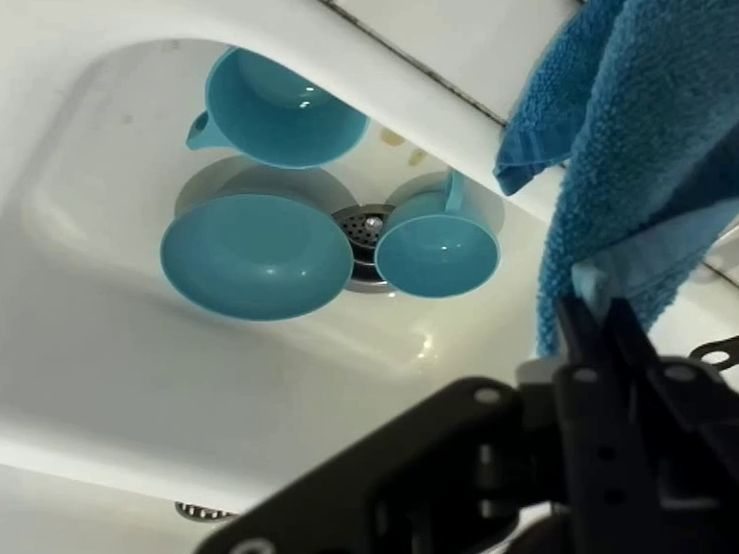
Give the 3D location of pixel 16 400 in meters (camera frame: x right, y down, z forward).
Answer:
(-0.234, 0.083, 0.518)

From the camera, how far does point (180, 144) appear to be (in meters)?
0.523

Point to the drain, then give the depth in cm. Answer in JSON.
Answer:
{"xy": [367, 225], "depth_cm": 56.5}

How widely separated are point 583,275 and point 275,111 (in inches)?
13.23

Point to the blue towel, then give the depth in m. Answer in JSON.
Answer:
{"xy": [717, 72], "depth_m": 0.165}

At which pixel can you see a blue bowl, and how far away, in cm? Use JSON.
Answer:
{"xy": [256, 256], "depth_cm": 58.5}

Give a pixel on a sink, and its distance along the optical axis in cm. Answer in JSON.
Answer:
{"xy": [44, 24], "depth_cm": 25.7}

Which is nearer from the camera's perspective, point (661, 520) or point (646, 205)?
point (661, 520)

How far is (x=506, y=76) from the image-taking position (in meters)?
0.267

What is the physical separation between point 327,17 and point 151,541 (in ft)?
2.767

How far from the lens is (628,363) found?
131 mm

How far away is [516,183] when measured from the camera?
11.65 inches

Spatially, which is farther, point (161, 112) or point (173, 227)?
point (173, 227)

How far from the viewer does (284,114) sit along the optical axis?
46.5 centimetres

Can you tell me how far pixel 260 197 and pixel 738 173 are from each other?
39.0cm

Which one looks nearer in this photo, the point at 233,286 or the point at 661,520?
the point at 661,520

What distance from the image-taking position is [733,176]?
186mm

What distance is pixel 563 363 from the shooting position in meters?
0.130

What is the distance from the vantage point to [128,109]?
1.640ft

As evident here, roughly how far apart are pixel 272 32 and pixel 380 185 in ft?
0.960

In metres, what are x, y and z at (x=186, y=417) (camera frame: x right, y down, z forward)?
(-0.143, 0.112, 0.593)
